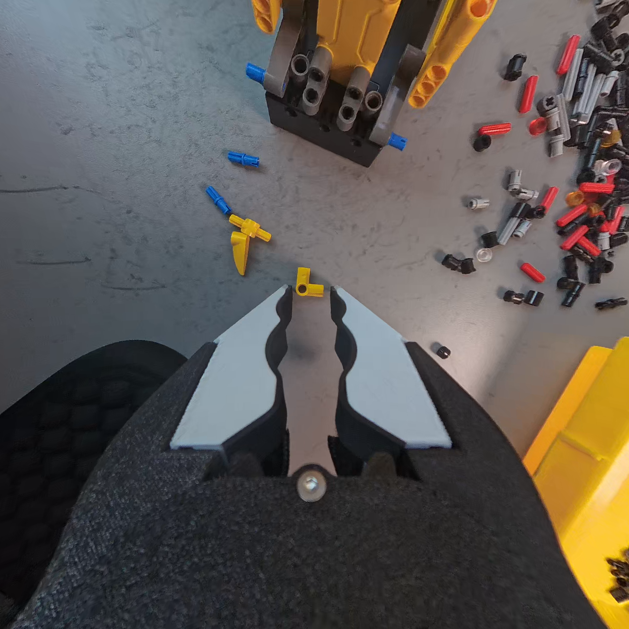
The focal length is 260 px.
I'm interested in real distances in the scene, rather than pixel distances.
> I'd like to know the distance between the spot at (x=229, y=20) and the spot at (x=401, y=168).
Somewhere around 11.1 centimeters.
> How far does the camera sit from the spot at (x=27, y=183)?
About 13.6 centimeters from the camera.
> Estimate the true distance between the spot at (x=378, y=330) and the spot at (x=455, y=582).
Straight line: 7.0 centimeters.
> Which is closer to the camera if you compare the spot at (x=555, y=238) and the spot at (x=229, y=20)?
It's the spot at (x=229, y=20).
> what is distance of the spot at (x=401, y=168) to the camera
Maybe 14.7 centimeters.
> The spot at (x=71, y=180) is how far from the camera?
I'd estimate 13.7 centimeters.
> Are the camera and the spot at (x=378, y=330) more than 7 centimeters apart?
yes
